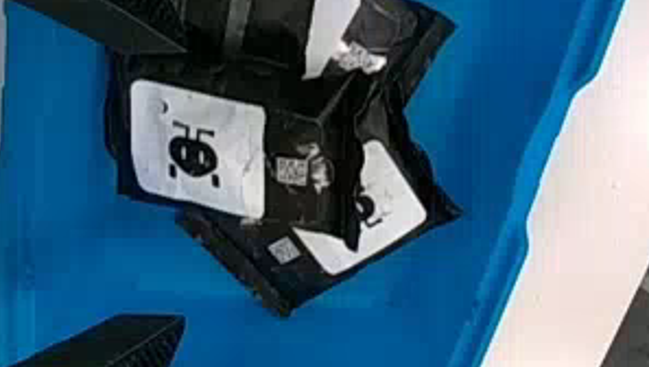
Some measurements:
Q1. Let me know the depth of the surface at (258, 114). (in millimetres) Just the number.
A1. 195

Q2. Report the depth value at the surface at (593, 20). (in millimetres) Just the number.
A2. 207

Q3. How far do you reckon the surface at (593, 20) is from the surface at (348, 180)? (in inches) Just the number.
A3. 5.3

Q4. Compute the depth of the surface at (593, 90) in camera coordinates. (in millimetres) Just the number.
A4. 299

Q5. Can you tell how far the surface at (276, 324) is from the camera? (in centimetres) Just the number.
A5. 29.0

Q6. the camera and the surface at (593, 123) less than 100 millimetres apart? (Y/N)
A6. N.

